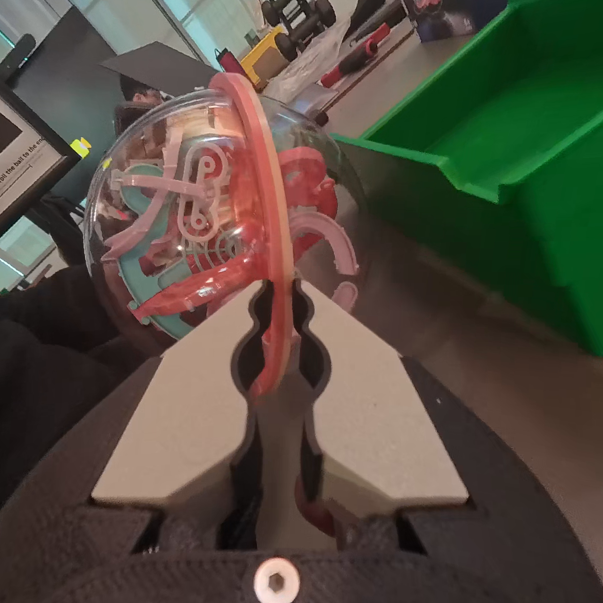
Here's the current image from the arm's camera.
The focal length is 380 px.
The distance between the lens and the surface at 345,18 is 81.7 centimetres.
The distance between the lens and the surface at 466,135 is 34.9 centimetres.
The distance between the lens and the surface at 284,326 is 14.3 centimetres.
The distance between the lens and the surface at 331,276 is 17.3 centimetres.
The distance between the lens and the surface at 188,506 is 6.1 centimetres.
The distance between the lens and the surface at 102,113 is 332.6 centimetres.
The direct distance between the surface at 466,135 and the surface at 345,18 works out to 63.9 centimetres.
